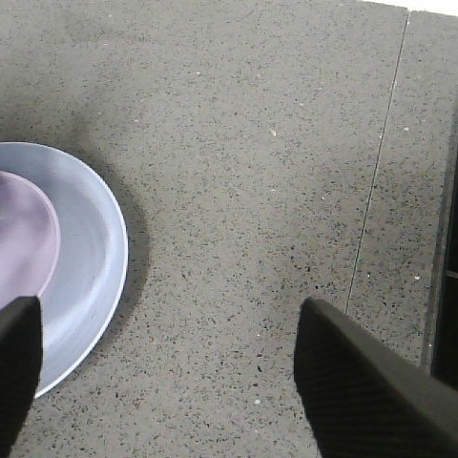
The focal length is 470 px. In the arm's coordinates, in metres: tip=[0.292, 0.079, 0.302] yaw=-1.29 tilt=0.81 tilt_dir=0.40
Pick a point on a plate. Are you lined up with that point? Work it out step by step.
Plate: pixel (80, 300)
Spot straight below the gripper: (204, 397)
Error right in the image ≈ -0.092 m
Error up in the image ≈ 0.067 m
Image right, in the arm's axes = (cos(yaw), sin(yaw)) = (cos(-1.29), sin(-1.29)) = (0.277, -0.961)
Image up, in the arm's axes = (-sin(yaw), cos(yaw)) = (0.961, 0.277)
Move = error right * image right + error up * image up = -0.092 * (0.277, -0.961) + 0.067 * (0.961, 0.277) = (0.039, 0.107) m
Goal = tip + move = (0.292, 0.079) + (0.039, 0.107) = (0.331, 0.186) m
Distance to move = sqrt(0.039^2 + 0.107^2) = 0.114 m
Lined up (within 0.02 m)? 0.114 >= 0.02, so no
